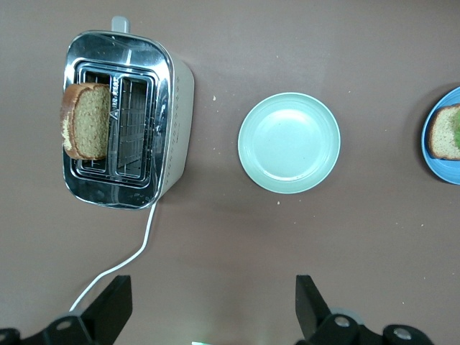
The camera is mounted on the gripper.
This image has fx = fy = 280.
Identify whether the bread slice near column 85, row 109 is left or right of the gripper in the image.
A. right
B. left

B

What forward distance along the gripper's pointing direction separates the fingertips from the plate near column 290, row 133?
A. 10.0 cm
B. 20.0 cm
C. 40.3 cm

C

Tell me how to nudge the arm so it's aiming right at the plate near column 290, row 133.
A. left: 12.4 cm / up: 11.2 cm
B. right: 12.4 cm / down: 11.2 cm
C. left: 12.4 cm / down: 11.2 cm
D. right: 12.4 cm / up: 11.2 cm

D

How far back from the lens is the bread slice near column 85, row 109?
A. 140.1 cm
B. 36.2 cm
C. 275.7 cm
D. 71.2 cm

B

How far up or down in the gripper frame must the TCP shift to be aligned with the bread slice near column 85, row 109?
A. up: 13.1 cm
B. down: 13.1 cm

A

